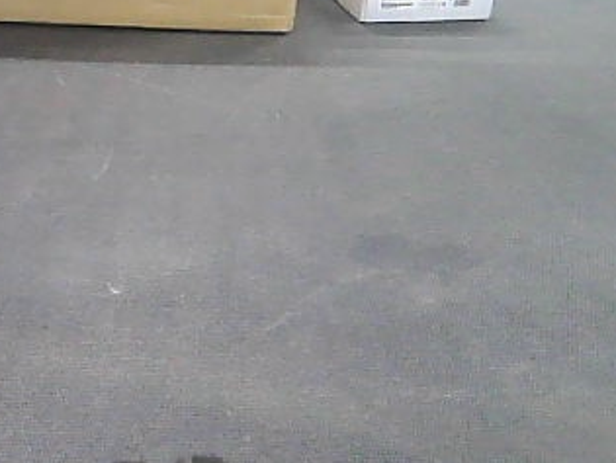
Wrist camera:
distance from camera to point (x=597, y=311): 50 centimetres
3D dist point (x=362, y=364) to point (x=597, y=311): 13 centimetres
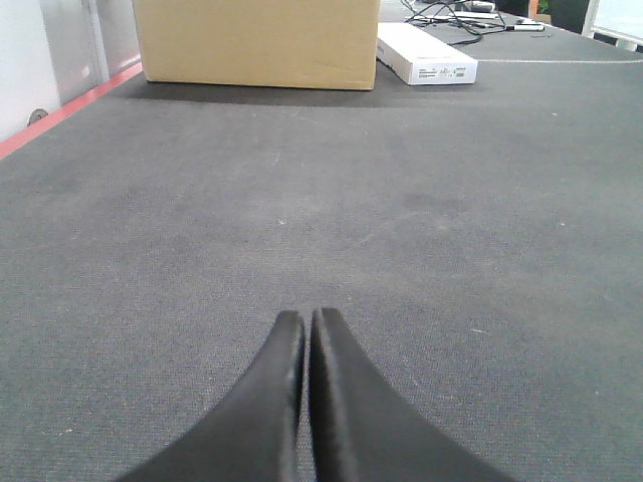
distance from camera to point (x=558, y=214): 52 centimetres
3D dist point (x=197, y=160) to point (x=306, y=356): 47 centimetres
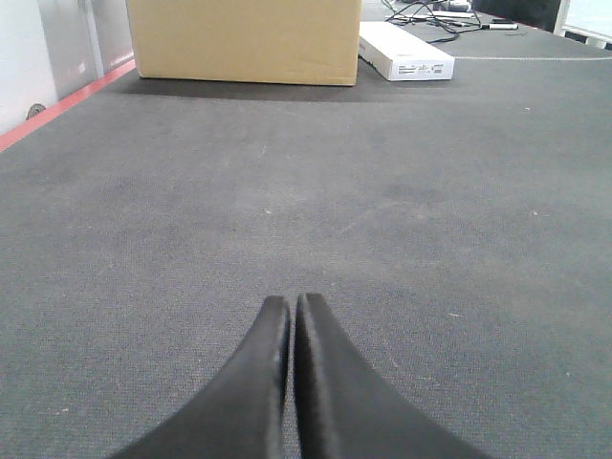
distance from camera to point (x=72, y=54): 97 centimetres
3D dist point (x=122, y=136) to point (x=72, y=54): 40 centimetres
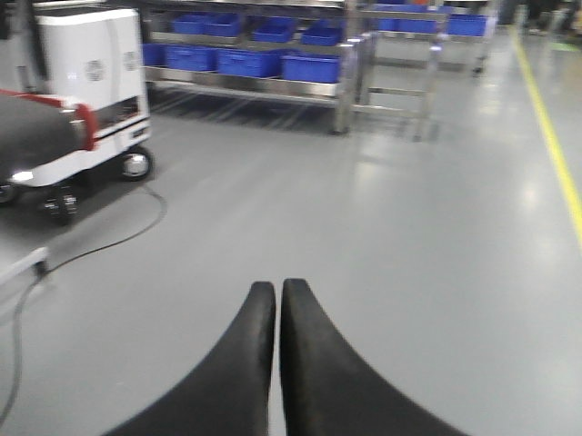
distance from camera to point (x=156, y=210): 208 centimetres
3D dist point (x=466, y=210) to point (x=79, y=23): 184 centimetres
